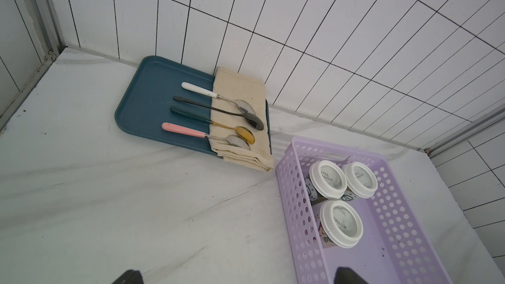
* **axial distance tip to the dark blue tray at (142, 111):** 33.1 centimeters
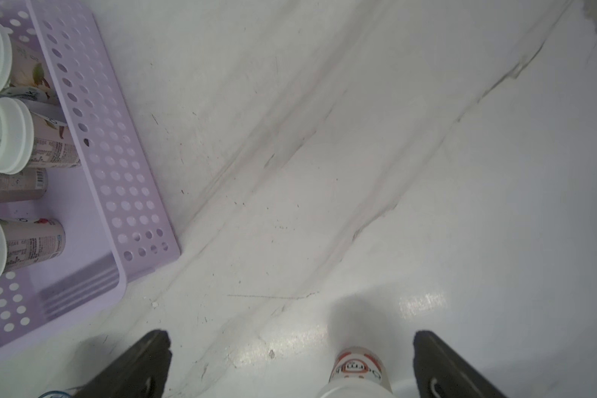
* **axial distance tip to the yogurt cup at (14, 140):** 17.3 centimeters
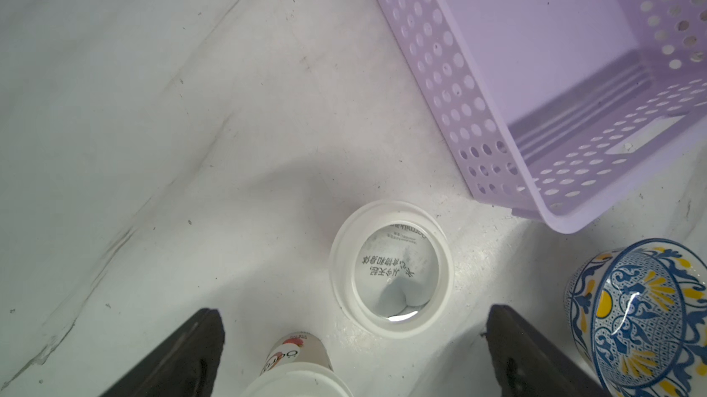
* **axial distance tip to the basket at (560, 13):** 24.3 centimeters
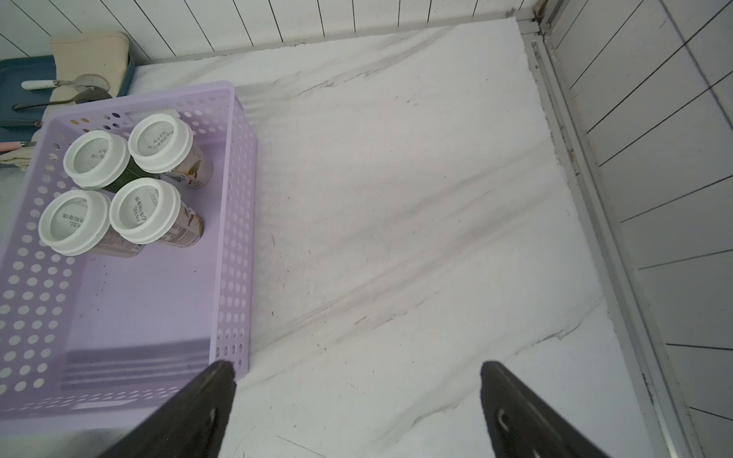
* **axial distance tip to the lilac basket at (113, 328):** 16.9 centimeters
